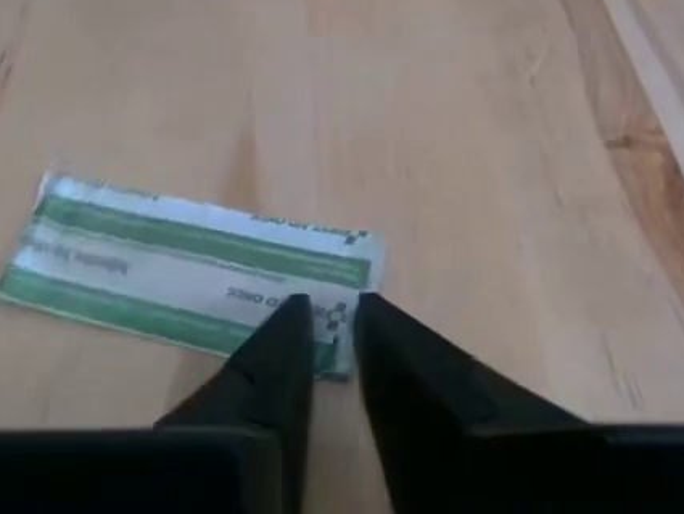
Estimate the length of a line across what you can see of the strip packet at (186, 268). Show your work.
Physical size ≈ 5.4 cm
Endpoints: (25, 232), (355, 307)
Apparent size = √((355 − 25)² + (307 − 232)²) = 338 px
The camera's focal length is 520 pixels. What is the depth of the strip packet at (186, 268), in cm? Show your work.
Distance from the camera = focal length × physical size / apparent size = 520 × 5.4 / 338 = 8.3 cm
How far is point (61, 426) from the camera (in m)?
0.07
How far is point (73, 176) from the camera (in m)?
0.09
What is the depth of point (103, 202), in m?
0.09
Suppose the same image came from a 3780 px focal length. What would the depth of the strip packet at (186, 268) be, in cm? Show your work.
Distance from the camera = focal length × physical size / apparent size = 3780 × 5.4 / 338 = 60.4 cm
